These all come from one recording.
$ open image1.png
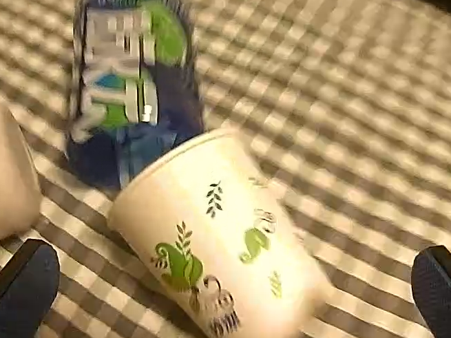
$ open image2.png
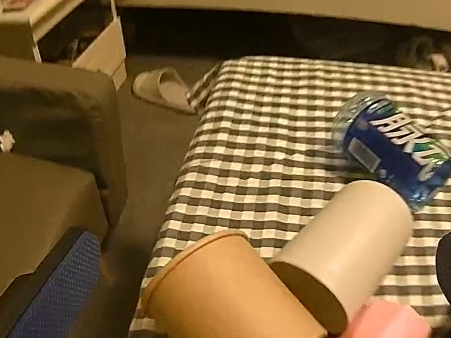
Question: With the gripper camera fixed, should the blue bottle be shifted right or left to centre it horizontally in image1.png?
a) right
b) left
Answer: a)

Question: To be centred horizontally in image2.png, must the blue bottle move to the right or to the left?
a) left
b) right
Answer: a)

